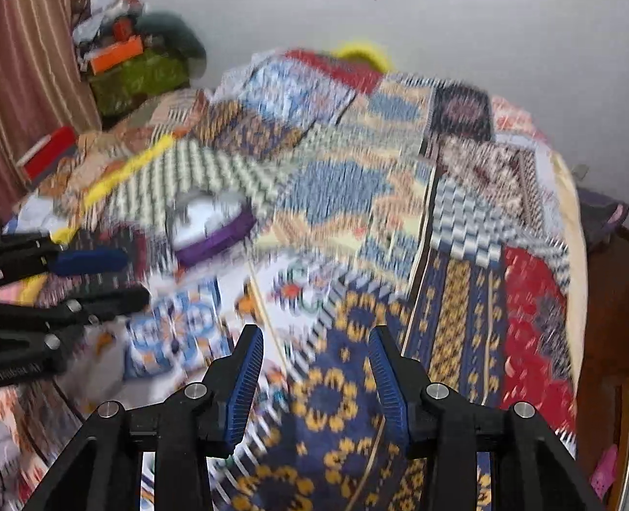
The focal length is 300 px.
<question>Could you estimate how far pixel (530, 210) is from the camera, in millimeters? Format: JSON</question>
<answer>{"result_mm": 394}</answer>
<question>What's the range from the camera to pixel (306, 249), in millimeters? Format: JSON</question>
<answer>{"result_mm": 264}</answer>
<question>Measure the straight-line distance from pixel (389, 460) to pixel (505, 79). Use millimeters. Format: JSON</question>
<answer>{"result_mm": 1442}</answer>
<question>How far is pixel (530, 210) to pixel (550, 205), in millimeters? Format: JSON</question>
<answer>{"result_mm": 56}</answer>
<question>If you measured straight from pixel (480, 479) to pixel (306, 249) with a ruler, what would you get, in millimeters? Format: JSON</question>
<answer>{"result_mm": 232}</answer>
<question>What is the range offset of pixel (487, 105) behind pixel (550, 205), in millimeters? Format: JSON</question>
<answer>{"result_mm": 153}</answer>
